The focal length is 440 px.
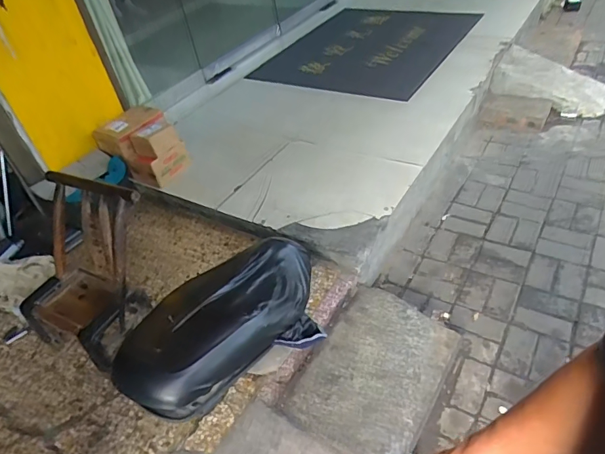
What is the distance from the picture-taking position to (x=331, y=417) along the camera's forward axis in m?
1.371

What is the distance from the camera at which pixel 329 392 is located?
4.696ft

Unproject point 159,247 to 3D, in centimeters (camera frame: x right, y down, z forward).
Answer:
(-66.1, 9.2, 202.8)

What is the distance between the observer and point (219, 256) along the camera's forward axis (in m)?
1.937

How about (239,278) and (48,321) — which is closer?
(239,278)

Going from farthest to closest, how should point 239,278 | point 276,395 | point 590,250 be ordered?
point 590,250
point 276,395
point 239,278

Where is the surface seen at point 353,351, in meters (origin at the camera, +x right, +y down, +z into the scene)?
(0.180, 0.442, 1.555)

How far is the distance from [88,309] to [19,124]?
1.068 m

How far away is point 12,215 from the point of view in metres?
2.286

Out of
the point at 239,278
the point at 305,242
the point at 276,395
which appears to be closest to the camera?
the point at 239,278

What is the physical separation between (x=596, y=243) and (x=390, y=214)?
1036 millimetres

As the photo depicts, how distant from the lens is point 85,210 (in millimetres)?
1494

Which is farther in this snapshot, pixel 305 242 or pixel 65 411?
pixel 305 242

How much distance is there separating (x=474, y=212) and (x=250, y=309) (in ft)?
5.258

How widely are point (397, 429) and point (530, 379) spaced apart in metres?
0.550

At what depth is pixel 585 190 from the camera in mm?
2472

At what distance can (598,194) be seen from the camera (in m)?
2.439

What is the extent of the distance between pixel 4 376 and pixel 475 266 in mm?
1947

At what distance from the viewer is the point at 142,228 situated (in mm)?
2166

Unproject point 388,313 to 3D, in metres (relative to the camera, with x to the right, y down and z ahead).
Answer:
(0.324, 0.329, 1.666)

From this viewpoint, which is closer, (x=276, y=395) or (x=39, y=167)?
(x=276, y=395)

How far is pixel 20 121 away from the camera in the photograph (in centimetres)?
201.3

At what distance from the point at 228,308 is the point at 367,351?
0.609 metres
